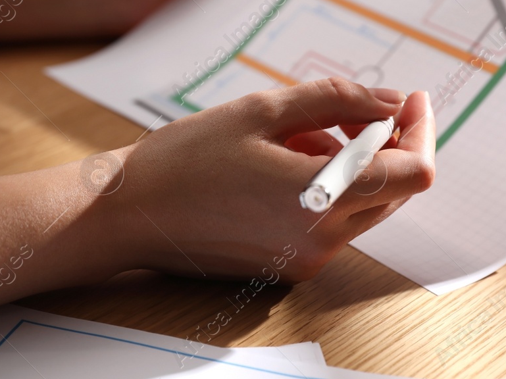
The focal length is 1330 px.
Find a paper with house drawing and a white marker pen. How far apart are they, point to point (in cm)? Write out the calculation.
Paper with house drawing: at (442, 29), depth ≈ 55.7 cm
White marker pen: at (345, 166), depth ≈ 43.4 cm
Gap across the image ≈ 6.8 cm
Depth gap = 55.7 - 43.4 = 12.3 cm
Straight-line distance = √(gap across the image² + depth gap²) = √(6.8² + 12.3²) = 14.1 cm
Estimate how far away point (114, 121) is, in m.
0.563
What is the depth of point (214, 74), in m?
0.582
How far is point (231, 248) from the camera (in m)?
0.462
